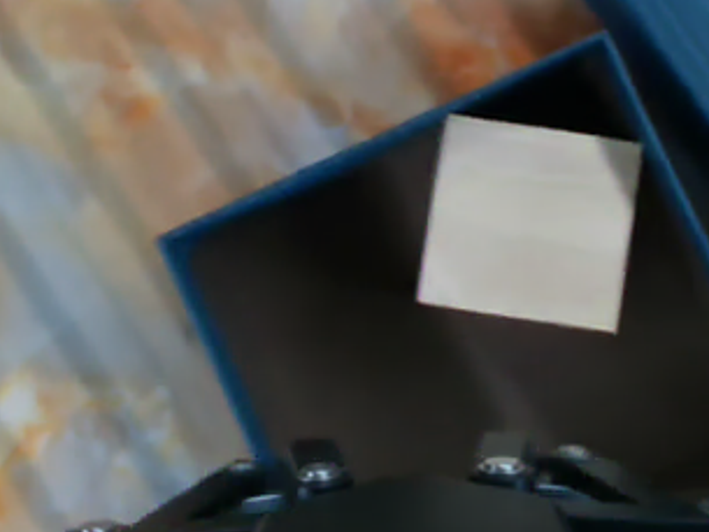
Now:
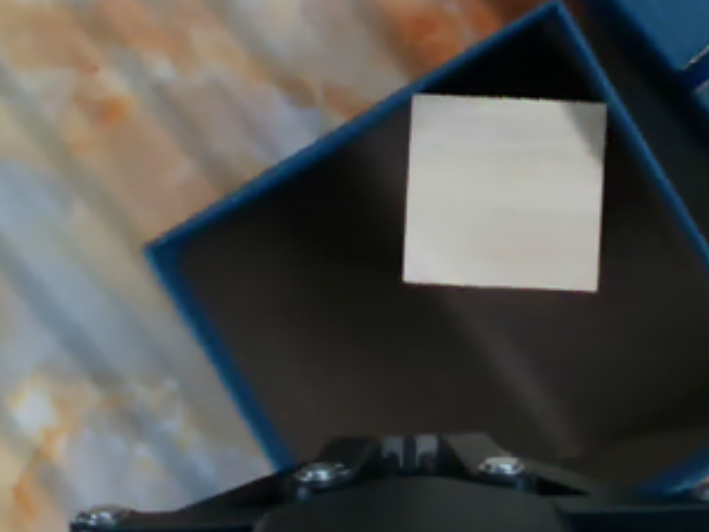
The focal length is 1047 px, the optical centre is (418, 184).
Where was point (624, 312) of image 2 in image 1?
[638, 358]
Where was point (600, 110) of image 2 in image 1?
[636, 150]
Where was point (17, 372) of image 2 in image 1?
[5, 365]
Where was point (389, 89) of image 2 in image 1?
[421, 109]
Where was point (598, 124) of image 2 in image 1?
[633, 163]
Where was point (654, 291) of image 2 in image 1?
[667, 348]
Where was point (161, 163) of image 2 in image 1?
[181, 167]
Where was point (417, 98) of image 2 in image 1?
[451, 118]
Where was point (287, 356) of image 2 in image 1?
[286, 377]
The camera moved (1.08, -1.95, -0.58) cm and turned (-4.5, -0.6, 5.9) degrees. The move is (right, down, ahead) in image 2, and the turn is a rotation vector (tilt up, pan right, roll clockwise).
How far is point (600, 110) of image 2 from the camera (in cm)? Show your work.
In image 1: (636, 150)
Lens distortion: small
With the camera's turn undone = (636, 150) rotated by (4.5, 0.6, -5.9) degrees = (640, 44)
Shift in y = 44 − 110 = -66 px
Pixels from centre = 44 − 184 = -140 px
Depth = (focal length × move down − pixels from centre × move ahead) / shift = (1047 × (-1.95) − (-140) × (-0.58)) / (-66) = (-2041.65 − 81.2) / (-66) = -2122.85 / (-66) = 32.2 cm
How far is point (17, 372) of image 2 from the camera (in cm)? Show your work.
In image 1: (5, 365)
Lens distortion: small
With the camera's turn undone = (5, 365) rotated by (4.5, 0.6, -5.9) degrees = (39, 321)
Shift in y = 321 − 372 = -51 px
Pixels from centre = 321 − 184 = 137 px
Depth = (focal length × move down − pixels from centre × move ahead) / shift = (1047 × (-1.95) − 137 × (-0.58)) / (-51) = (-2041.65 − (-79.46)) / (-51) = -1962.19 / (-51) = 38.5 cm
